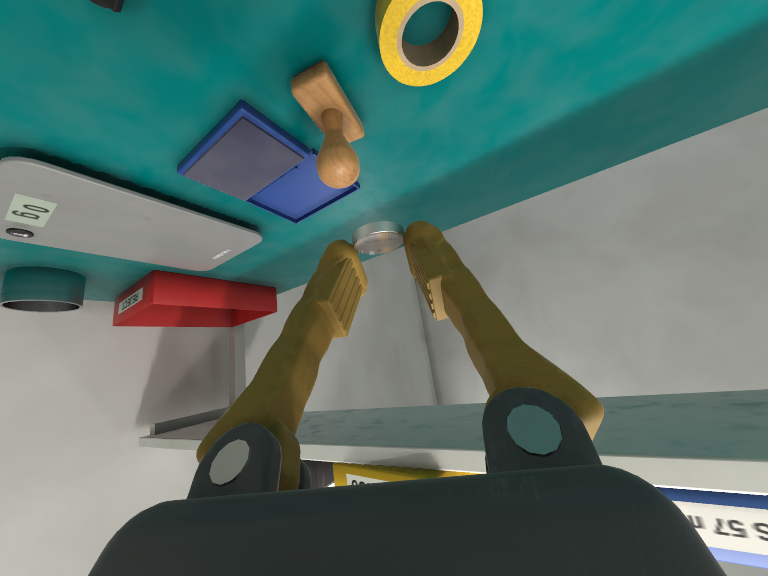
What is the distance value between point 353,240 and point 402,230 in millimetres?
22

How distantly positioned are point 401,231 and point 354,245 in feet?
0.072

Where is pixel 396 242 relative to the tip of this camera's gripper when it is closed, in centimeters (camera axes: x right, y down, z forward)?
(0.6, -0.6, -0.7)

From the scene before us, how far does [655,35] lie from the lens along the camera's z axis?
0.678 ft

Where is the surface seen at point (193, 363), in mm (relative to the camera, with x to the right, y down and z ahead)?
(-498, 197, 721)

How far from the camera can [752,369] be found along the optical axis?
116.0 centimetres

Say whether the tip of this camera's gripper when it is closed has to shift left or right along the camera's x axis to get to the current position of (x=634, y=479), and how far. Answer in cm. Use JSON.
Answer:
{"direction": "right", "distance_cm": 3.2}

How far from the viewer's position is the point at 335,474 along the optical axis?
0.290 meters

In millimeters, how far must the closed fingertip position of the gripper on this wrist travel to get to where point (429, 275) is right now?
42

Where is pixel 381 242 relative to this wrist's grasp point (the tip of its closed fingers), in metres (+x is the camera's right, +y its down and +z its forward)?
(-0.001, -0.006, -0.009)

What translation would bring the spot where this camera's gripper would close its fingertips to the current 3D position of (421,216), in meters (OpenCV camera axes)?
(0.058, -0.096, 0.291)

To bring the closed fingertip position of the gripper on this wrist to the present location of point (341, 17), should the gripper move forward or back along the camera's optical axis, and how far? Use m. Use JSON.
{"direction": "forward", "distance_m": 0.032}

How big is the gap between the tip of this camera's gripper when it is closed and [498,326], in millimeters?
73

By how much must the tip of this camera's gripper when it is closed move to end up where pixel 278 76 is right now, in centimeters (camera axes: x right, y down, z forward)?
(-7.5, -13.5, 6.0)

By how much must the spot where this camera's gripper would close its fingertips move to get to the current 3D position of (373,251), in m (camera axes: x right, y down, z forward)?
(-0.005, -0.003, -0.001)

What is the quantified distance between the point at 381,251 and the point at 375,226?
0.021 meters

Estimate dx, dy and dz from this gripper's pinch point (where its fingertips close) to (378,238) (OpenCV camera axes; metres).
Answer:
(-0.003, -0.007, -0.014)

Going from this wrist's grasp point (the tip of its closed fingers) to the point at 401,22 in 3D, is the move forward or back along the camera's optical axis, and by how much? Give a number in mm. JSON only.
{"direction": "forward", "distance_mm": 23}

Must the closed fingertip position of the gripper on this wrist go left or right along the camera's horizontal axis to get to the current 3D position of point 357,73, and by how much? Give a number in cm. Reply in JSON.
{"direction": "left", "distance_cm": 2.0}

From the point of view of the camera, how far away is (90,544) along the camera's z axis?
19.99 inches
